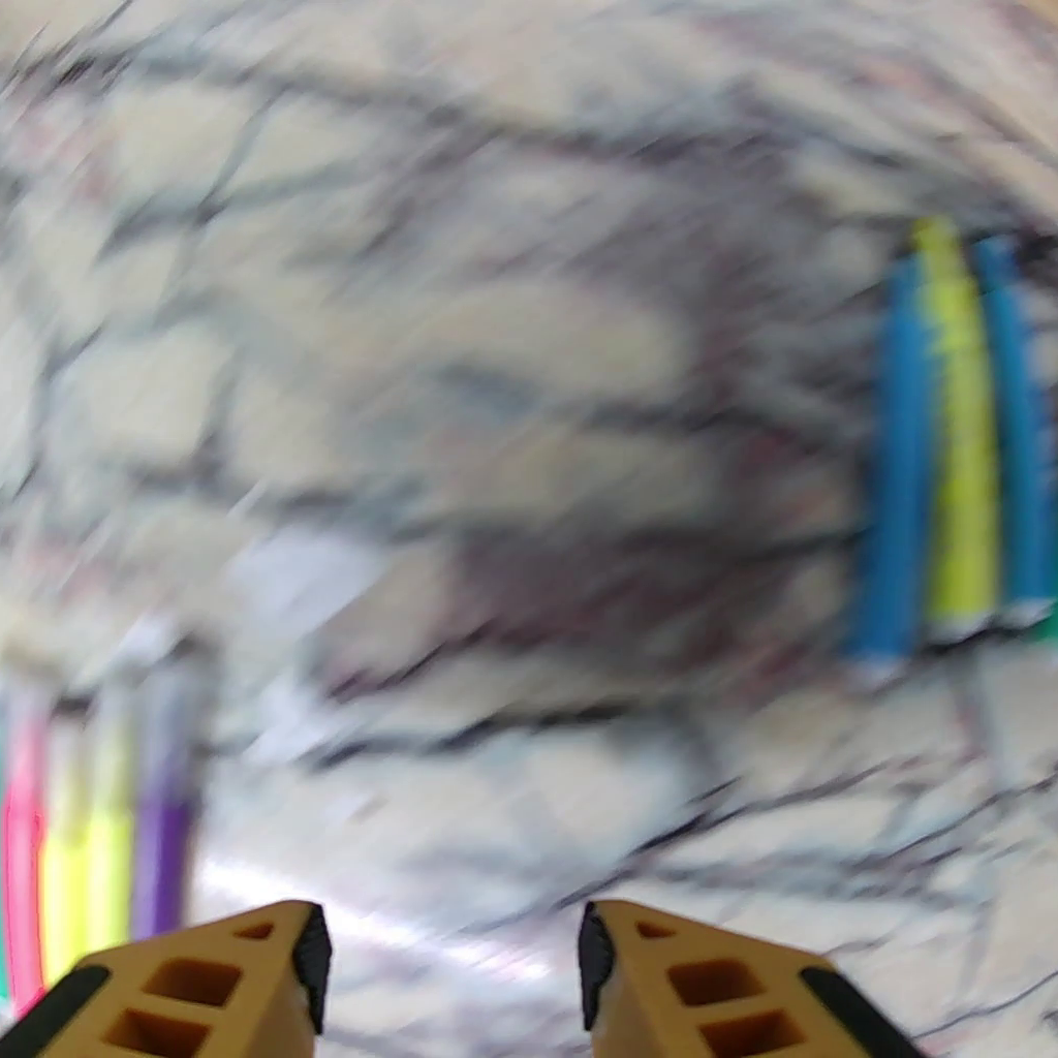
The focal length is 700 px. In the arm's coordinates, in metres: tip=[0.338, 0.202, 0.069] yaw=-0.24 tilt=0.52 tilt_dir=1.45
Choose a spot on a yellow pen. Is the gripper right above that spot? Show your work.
Yellow pen: at (966, 512)
Where the gripper would land: (489, 753)
Error right in the picture ≈ 0.124 m
Error up in the picture ≈ 0.056 m
Picture right, in the arm's axes = (cos(yaw), sin(yaw)) = (cos(-0.24), sin(-0.24)) = (0.971, -0.238)
Picture up, in the arm's axes = (-sin(yaw), cos(yaw)) = (0.238, 0.971)
Move = error right · picture right + error up · picture up = 0.124 · (0.971, -0.238) + 0.056 · (0.238, 0.971) = (0.134, 0.025) m
Goal = tip + move = (0.338, 0.202) + (0.134, 0.025) = (0.472, 0.227) m
Length of the move = √(0.134² + 0.025²) = 0.136 m
Lined up (within 0.02 m)? 0.136 ≥ 0.02, so no
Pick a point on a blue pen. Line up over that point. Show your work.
Blue pen: at (1022, 413)
Where the gripper would land: (489, 753)
Error right in the picture ≈ 0.153 m
Error up in the picture ≈ 0.085 m
Picture right, in the arm's axes = (cos(yaw), sin(yaw)) = (cos(-0.24), sin(-0.24)) = (0.971, -0.238)
Picture up, in the arm's axes = (-sin(yaw), cos(yaw)) = (0.238, 0.971)
Move = error right · picture right + error up · picture up = 0.153 · (0.971, -0.238) + 0.085 · (0.238, 0.971) = (0.169, 0.046) m
Goal = tip + move = (0.338, 0.202) + (0.169, 0.046) = (0.507, 0.248) m
Length of the move = √(0.169² + 0.046²) = 0.175 m
Lined up before moving (within 0.02 m)? 0.175 ≥ 0.02, so no
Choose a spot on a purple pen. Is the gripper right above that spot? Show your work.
Purple pen: at (173, 688)
Where the gripper would land: (489, 753)
Error right in the picture ≈ -0.082 m
Error up in the picture ≈ 0.013 m
Picture right, in the arm's axes = (cos(yaw), sin(yaw)) = (cos(-0.24), sin(-0.24)) = (0.971, -0.238)
Picture up, in the arm's axes = (-sin(yaw), cos(yaw)) = (0.238, 0.971)
Move = error right · picture right + error up · picture up = -0.082 · (0.971, -0.238) + 0.013 · (0.238, 0.971) = (-0.077, 0.032) m
Goal = tip + move = (0.338, 0.202) + (-0.077, 0.032) = (0.261, 0.234) m
Length of the move = √((-0.077)² + 0.032²) = 0.083 m
Lined up (within 0.02 m)? 0.083 ≥ 0.02, so no
